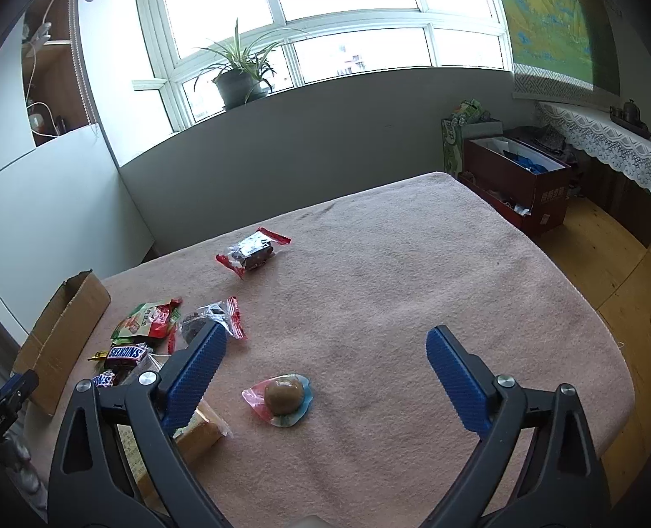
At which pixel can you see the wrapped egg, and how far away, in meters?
(283,397), 0.148 meters

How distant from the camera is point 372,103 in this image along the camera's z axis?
655mm

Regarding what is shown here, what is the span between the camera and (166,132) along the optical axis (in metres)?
1.070

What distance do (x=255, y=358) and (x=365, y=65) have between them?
1594 millimetres

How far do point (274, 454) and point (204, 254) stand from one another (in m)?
0.299

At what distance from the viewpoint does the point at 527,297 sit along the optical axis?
16.0 centimetres

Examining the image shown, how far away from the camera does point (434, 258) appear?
22.9 centimetres

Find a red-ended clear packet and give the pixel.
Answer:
[254, 251]

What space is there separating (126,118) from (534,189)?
132.9 centimetres

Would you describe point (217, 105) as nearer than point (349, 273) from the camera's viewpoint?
No

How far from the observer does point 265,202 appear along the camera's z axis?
79.9 cm

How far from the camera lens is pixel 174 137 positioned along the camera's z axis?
0.622m

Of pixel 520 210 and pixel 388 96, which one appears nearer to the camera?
pixel 520 210

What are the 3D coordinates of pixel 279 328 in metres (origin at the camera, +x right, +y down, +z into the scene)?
(-0.040, 0.056, 0.217)

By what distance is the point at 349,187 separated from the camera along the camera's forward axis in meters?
0.812

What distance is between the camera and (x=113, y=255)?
57.9 cm

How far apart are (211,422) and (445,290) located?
7.92 inches

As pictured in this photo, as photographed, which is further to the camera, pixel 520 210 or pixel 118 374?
pixel 520 210

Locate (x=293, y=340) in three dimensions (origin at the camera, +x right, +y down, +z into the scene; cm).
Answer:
(-2.6, 6.3, 20.2)
